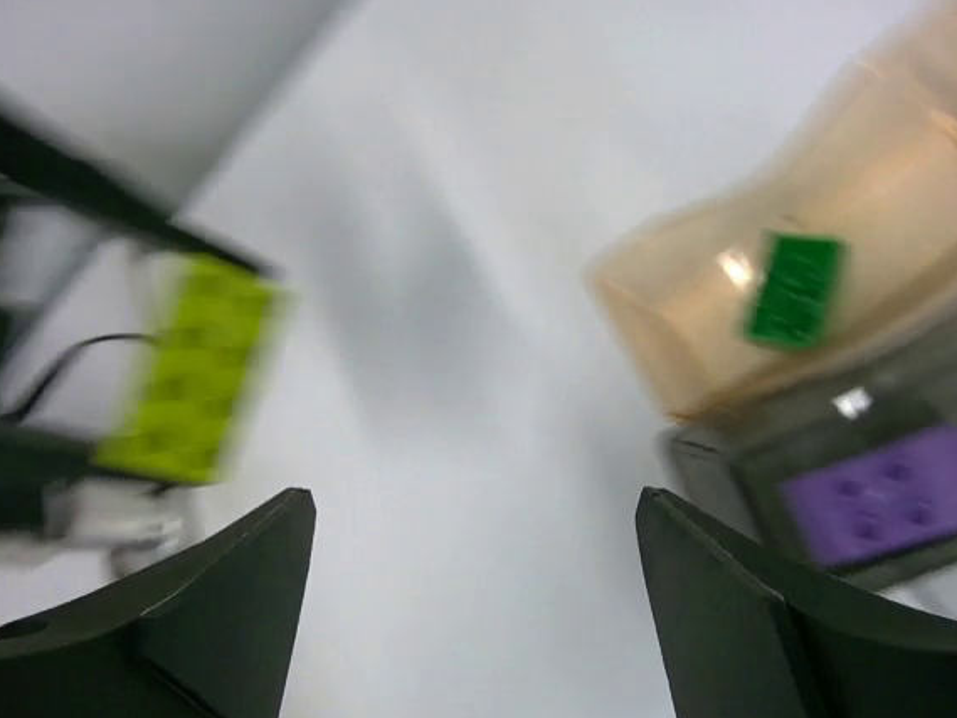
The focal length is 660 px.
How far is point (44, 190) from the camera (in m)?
0.176
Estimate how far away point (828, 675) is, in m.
0.069
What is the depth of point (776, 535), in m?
0.295
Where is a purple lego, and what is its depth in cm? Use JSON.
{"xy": [917, 491], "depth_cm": 22.4}
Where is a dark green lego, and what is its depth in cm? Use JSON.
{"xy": [789, 315], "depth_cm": 28.4}
